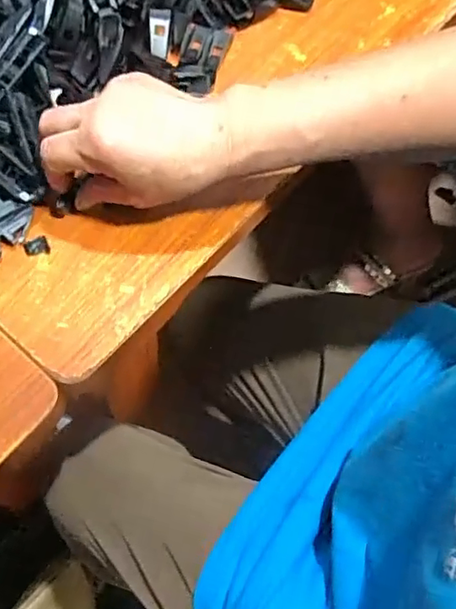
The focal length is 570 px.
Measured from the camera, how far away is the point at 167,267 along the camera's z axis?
1.359ft

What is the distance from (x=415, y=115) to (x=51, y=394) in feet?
0.92

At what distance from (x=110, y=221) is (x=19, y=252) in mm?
73

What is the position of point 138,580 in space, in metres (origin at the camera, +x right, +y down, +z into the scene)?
(-0.073, 0.223, 0.432)

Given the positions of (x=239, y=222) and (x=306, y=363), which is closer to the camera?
(x=239, y=222)

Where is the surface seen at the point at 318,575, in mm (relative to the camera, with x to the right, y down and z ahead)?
(62, 193, 402)

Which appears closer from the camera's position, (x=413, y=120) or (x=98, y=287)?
(x=413, y=120)

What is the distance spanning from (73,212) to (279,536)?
0.28 meters

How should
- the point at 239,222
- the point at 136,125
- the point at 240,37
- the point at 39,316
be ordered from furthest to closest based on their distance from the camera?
the point at 240,37
the point at 239,222
the point at 39,316
the point at 136,125

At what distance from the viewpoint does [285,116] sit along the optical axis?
0.36 metres

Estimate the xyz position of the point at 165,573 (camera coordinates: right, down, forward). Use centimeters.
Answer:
(-5.0, 21.3, 42.8)

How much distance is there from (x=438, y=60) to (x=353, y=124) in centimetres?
5.5

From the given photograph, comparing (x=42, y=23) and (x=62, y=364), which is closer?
(x=62, y=364)

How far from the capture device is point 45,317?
0.39 metres

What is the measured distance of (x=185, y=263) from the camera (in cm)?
41.7

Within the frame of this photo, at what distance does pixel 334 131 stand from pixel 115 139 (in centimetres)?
13.1

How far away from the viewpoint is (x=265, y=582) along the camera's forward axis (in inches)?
15.33

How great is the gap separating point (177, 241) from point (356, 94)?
150 millimetres

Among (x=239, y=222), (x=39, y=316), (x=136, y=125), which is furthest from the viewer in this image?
(x=239, y=222)

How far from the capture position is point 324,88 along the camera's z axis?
36.2 centimetres

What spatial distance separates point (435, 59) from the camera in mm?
358

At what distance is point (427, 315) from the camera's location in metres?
0.57

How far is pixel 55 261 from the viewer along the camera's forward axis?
1.342 ft
